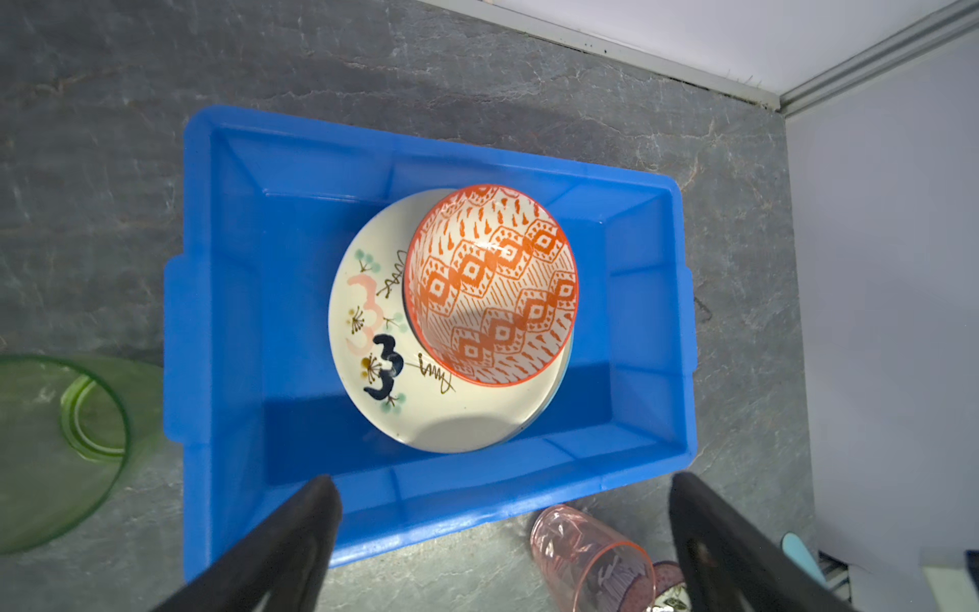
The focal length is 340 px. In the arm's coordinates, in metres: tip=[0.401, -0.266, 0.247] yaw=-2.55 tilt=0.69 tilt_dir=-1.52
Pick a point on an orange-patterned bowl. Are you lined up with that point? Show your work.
Orange-patterned bowl: pixel (490, 283)
Where the gripper would land, going straight down: (395, 398)
Error right in the image ≈ 0.062 m
Error up in the image ≈ 0.081 m
Image right, in the arm's axes = (cos(yaw), sin(yaw)) = (cos(-2.55), sin(-2.55)) = (-0.830, -0.558)
Image up, in the arm's axes = (-sin(yaw), cos(yaw)) = (0.558, -0.830)
Move = error right * image right + error up * image up = 0.062 * (-0.830, -0.558) + 0.081 * (0.558, -0.830) = (-0.006, -0.102) m
Goal = tip + move = (0.401, -0.266) + (-0.006, -0.102) = (0.395, -0.368) m
Length of the move = sqrt((-0.006)^2 + (-0.102)^2) = 0.102 m
Lined up (within 0.02 m)? 0.102 >= 0.02, so no
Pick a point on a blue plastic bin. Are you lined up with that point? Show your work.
Blue plastic bin: pixel (237, 264)
Where the gripper would land, going straight down: (395, 398)
Error right in the image ≈ -0.102 m
Error up in the image ≈ 0.085 m
Image right, in the arm's axes = (cos(yaw), sin(yaw)) = (cos(-2.55), sin(-2.55)) = (-0.830, -0.558)
Image up, in the arm's axes = (-sin(yaw), cos(yaw)) = (0.558, -0.830)
Move = error right * image right + error up * image up = -0.102 * (-0.830, -0.558) + 0.085 * (0.558, -0.830) = (0.132, -0.014) m
Goal = tip + move = (0.401, -0.266) + (0.132, -0.014) = (0.533, -0.280) m
Length of the move = sqrt(0.132^2 + (-0.014)^2) = 0.133 m
Lined up (within 0.02 m)? 0.133 >= 0.02, so no
